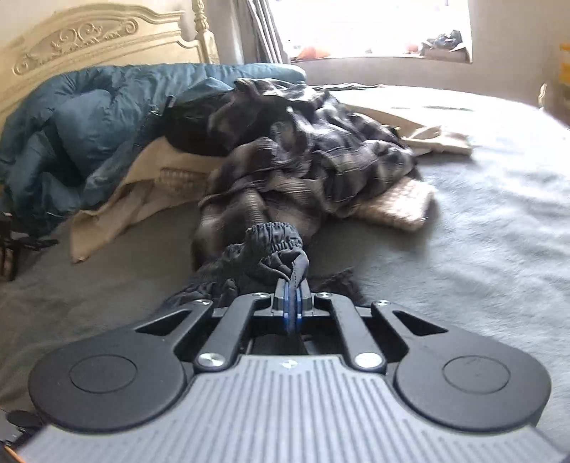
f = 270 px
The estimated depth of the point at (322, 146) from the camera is 0.31 metres.
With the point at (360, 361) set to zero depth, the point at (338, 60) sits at 1.60 metres.
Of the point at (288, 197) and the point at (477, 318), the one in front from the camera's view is the point at (477, 318).
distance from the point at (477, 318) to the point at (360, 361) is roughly 0.21 metres
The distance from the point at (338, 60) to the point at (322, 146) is 1.77 metres.
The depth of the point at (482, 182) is 0.35 metres.
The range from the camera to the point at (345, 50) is 1.86 metres.
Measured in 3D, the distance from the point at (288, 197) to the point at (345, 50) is 2.19 metres.
